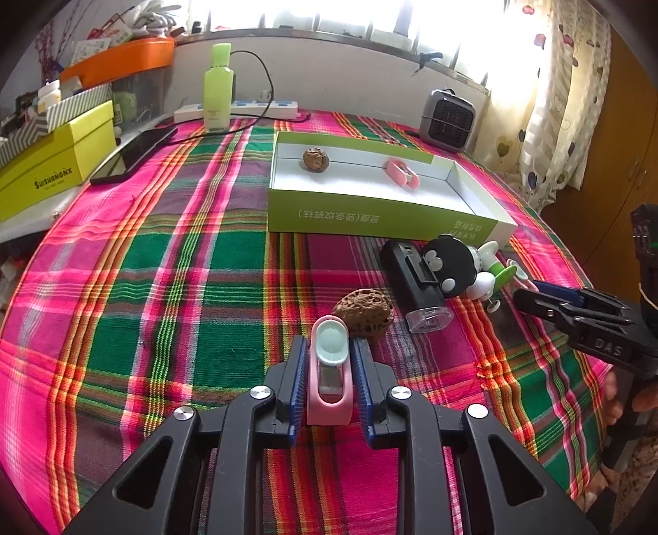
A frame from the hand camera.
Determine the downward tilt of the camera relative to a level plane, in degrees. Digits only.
46
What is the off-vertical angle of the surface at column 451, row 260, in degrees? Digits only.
39
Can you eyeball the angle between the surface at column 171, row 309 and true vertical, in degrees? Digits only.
90
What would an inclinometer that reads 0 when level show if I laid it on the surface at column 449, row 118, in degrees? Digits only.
84
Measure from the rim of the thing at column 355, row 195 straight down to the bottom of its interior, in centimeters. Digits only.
3.5
